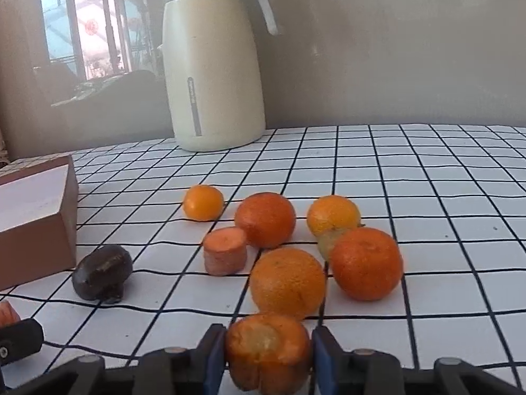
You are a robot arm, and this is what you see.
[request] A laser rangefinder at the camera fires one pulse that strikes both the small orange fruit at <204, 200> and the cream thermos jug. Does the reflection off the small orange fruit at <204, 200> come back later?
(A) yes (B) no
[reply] B
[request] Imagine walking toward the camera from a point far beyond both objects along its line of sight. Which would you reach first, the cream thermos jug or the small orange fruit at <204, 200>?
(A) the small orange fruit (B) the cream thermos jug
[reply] B
